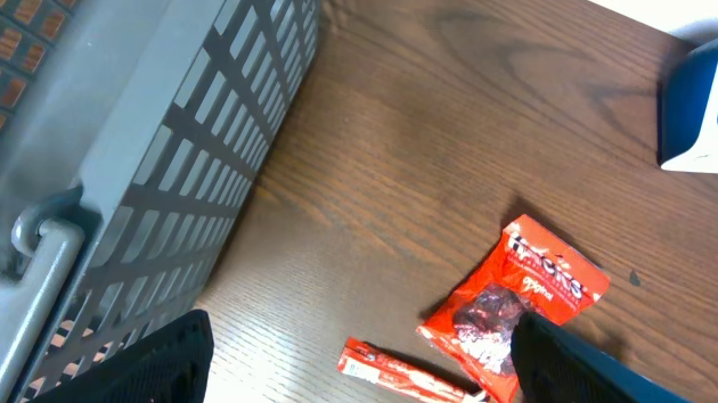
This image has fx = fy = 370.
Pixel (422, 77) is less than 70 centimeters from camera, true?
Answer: Yes.
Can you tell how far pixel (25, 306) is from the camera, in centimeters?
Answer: Approximately 11.2 centimeters.
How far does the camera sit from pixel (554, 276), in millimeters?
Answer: Approximately 349 millimeters.
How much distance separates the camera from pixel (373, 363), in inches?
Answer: Approximately 14.1 inches.
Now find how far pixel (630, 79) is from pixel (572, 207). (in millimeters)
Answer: Approximately 163 millimeters.
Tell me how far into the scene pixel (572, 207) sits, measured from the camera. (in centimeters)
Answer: Approximately 38.8 centimeters.
